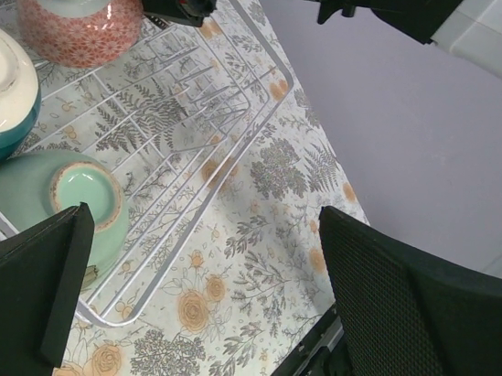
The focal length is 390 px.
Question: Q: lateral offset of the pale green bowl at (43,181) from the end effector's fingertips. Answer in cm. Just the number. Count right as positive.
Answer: -10.9

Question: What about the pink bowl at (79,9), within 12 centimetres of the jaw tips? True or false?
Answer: false

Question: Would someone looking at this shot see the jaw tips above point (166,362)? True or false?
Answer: true

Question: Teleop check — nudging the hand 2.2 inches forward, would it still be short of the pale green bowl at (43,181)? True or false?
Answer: true

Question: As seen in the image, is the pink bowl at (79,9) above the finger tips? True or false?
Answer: true

